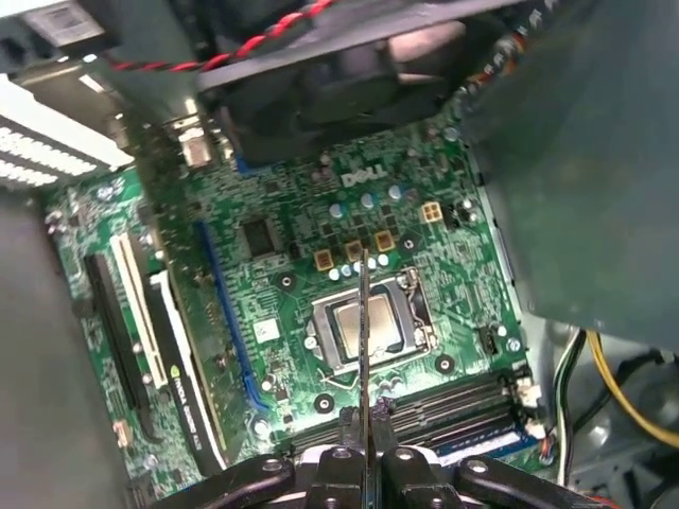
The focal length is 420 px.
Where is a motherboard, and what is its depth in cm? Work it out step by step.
Location: (213, 273)
Opposite edges: (77, 314), (504, 276)
Size in the image = √((504 - 77)² + (314 - 276)²) = 429 px
Actual size ≈ 24.8 cm
Distance from the camera = focal length × actual size / size in the image = 420 × 24.8 / 429 = 24.3 cm
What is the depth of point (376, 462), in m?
0.111
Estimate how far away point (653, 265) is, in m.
0.147
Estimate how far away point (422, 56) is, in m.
0.146
